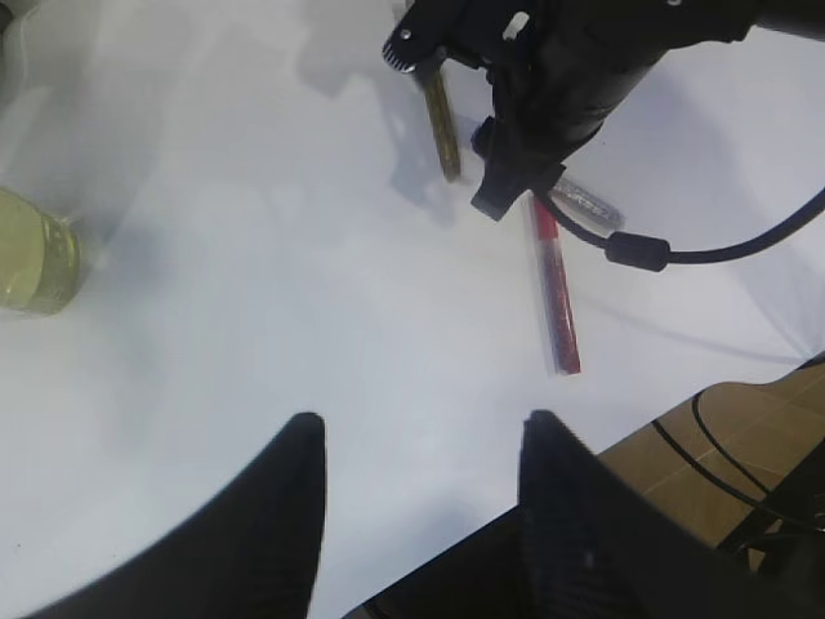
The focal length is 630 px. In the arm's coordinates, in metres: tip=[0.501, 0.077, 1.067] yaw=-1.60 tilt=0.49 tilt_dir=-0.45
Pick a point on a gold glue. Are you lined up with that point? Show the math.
Gold glue: at (444, 123)
Where the gripper would land: (320, 370)
Gap right in the image ≈ 0.082 m
Gap up in the image ≈ 0.171 m
Image right, in the arm's axes = (cos(yaw), sin(yaw)) = (cos(-1.60), sin(-1.60)) = (-0.029, -1.000)
Image up, in the arm's axes = (-sin(yaw), cos(yaw)) = (1.000, -0.029)
Move = gap right × image right + gap up × image up = 0.082 × (-0.029, -1.000) + 0.171 × (1.000, -0.029) = (0.169, -0.087) m
Target = tip + move = (0.501, 0.077) + (0.169, -0.087) = (0.670, -0.010) m
Length of the move = √(0.169² + (-0.087)²) = 0.190 m
Lined up (within 0.02 m)? 0.190 ≥ 0.02, so no
